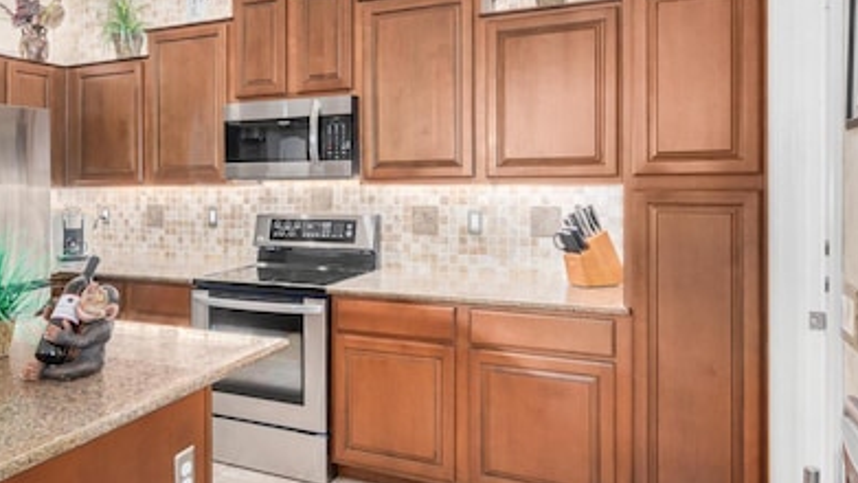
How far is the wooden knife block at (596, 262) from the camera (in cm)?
293.0
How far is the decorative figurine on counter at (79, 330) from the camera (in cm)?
164.5
